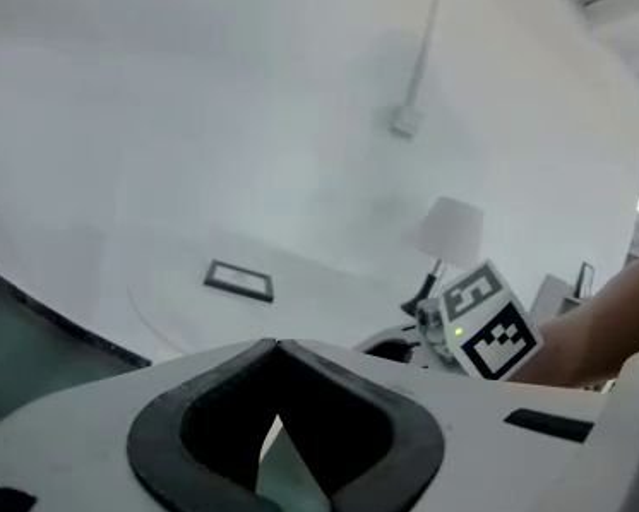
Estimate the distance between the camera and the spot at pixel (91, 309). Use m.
around 0.87 meters
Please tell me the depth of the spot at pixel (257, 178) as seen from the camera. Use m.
around 0.82 meters
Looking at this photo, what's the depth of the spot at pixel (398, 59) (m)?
around 0.76 meters
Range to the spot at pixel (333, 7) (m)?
around 0.67 meters
